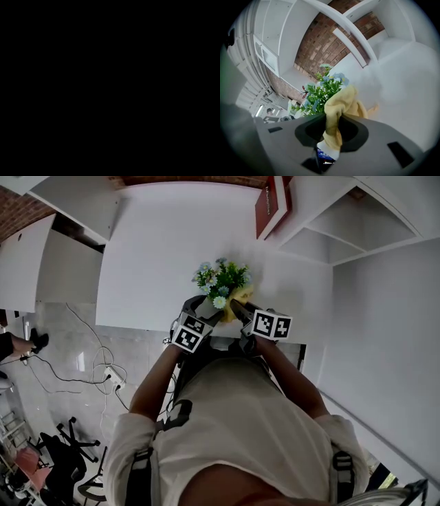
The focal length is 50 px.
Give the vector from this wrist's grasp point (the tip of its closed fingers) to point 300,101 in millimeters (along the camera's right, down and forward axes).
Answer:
(-1261, 506, 1774)

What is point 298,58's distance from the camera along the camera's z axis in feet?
1.935

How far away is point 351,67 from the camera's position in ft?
1.221

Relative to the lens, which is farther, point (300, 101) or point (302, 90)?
point (300, 101)

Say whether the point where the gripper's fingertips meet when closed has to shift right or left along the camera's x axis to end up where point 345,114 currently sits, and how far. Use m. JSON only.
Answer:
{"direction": "right", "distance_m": 0.034}

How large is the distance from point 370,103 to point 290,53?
0.702 meters

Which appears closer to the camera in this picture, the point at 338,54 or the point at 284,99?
the point at 338,54

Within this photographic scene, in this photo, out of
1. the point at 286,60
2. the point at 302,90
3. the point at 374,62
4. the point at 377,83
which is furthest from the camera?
the point at 302,90

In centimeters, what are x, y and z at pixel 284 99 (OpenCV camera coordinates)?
(-206.6, 52.6, 176.3)

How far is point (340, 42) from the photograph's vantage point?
38.7 cm

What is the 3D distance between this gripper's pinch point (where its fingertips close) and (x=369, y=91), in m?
0.169

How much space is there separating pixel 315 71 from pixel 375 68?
67.6cm

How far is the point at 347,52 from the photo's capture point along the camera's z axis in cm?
43.6

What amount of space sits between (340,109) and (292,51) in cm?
63.1

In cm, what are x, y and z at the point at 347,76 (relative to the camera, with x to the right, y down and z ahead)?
(11.1, -7.8, 34.5)

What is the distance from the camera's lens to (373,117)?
0.115 m

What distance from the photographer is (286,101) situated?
178.3cm

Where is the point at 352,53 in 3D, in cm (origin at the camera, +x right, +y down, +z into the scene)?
(10.6, -17.2, 22.5)

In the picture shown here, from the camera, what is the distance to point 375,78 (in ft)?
0.568

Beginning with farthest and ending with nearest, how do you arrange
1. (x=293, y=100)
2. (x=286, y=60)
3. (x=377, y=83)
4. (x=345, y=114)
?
(x=293, y=100)
(x=286, y=60)
(x=377, y=83)
(x=345, y=114)

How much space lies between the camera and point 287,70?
535 mm

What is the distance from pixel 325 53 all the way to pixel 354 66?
0.345 metres

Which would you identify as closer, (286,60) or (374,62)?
(374,62)

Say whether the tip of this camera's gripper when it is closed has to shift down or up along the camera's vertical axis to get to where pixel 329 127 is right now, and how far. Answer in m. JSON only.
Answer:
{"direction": "down", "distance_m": 0.030}

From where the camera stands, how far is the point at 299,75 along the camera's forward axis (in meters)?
0.631

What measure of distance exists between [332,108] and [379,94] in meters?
0.162

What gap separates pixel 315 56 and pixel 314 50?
64 mm
